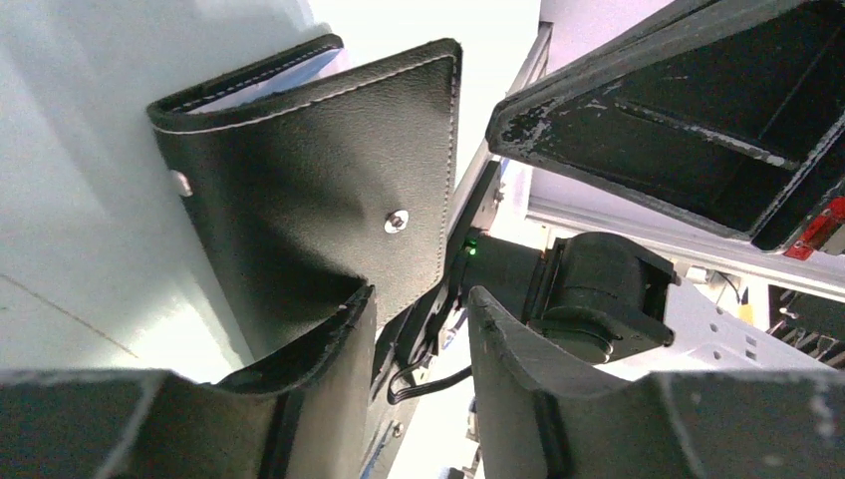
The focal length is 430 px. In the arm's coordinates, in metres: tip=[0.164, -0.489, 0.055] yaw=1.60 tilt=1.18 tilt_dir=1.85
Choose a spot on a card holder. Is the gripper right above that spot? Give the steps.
Card holder: pixel (319, 190)
Going straight down, the gripper lands at: (388, 285)
Gap right in the image ≈ -0.023 m
Gap up in the image ≈ 0.051 m
Image right, in the arm's axes = (cos(yaw), sin(yaw)) = (cos(1.60), sin(1.60)) = (-0.029, 1.000)
Image up, in the arm's axes = (-sin(yaw), cos(yaw)) = (-1.000, -0.029)
Move = gap right × image right + gap up × image up = -0.023 × (-0.029, 1.000) + 0.051 × (-1.000, -0.029) = (-0.050, -0.024) m
Target = tip + move = (0.164, -0.489) + (-0.050, -0.024) = (0.114, -0.513) m
Distance to move = √((-0.050)² + (-0.024)²) = 0.055 m
Lined up (within 0.02 m)? 0.055 ≥ 0.02, so no
